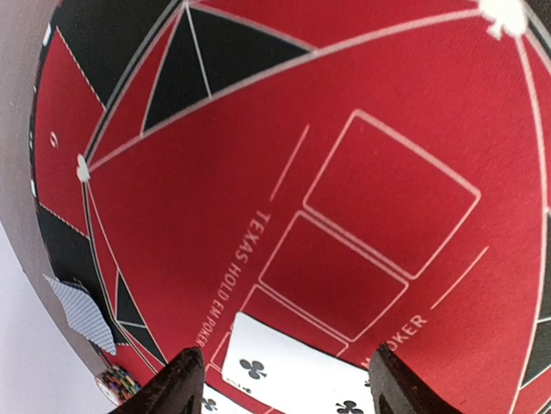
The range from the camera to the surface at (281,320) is 11 cm.
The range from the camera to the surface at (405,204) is 8 cm.
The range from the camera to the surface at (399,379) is 7 cm.
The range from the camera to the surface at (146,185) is 12 cm.
